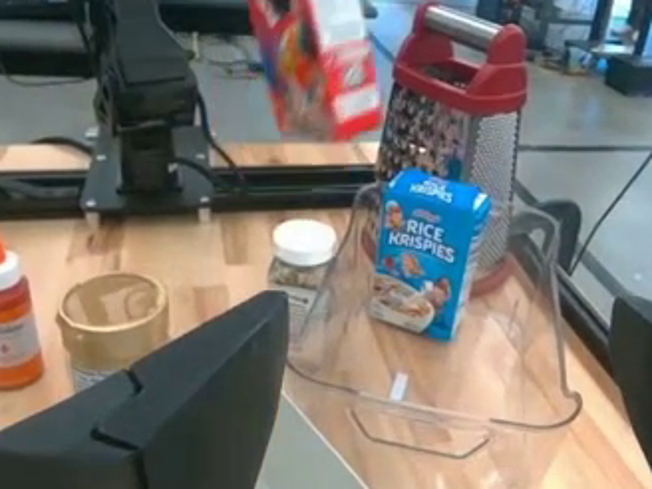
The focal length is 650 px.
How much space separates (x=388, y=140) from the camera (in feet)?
1.962

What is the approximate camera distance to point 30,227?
655mm

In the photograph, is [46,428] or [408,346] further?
[408,346]

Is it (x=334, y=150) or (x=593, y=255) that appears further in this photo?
(x=593, y=255)

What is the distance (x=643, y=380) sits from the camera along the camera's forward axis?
0.090m

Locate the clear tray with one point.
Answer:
[446, 382]

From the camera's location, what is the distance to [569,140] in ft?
10.565

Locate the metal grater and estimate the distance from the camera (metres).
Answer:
(458, 114), 0.525 metres

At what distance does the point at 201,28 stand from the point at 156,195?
0.443 m

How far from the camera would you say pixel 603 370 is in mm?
517

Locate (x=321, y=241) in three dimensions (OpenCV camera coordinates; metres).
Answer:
(-0.002, -0.003, 0.462)

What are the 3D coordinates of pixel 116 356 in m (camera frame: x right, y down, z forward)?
(-0.114, 0.061, 0.375)

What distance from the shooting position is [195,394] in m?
0.073

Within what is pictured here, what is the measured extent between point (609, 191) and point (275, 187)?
2.390 m

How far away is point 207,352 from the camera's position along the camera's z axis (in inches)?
3.28

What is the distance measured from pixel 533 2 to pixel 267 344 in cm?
496.3

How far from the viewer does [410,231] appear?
0.504 metres

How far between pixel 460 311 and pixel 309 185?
0.912ft

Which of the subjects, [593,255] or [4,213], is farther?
[593,255]
